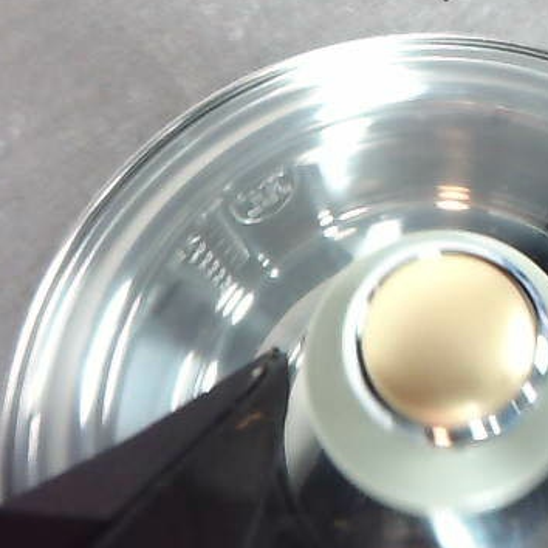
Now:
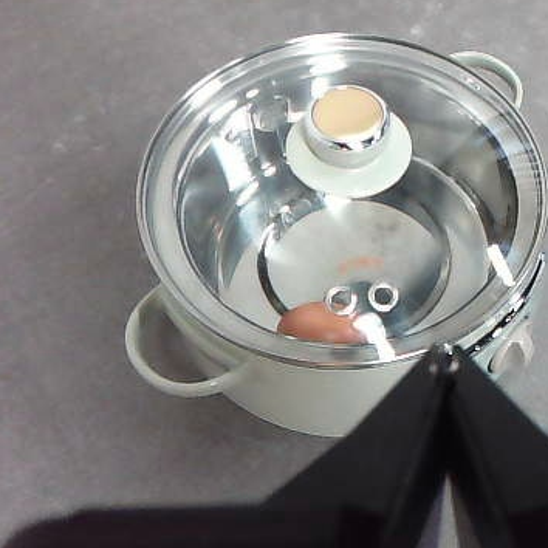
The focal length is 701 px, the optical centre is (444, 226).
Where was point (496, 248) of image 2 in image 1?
out of view
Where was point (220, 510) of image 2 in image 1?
on the gripper
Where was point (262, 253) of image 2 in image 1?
hidden
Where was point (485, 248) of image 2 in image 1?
out of view
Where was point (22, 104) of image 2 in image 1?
out of view
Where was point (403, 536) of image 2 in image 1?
on the gripper
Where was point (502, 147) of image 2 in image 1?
out of view
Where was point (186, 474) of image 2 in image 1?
out of view
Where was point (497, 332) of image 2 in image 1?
out of view
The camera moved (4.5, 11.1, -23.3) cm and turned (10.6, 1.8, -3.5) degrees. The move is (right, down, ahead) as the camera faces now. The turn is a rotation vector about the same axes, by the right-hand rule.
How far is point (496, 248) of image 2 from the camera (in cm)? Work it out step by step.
In image 1: out of view, so can't triangulate
Depth ≈ 46.3 cm
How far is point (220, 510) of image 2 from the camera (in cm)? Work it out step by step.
In image 1: it moves with the camera, so can't triangulate
Depth ≈ 5.8 cm
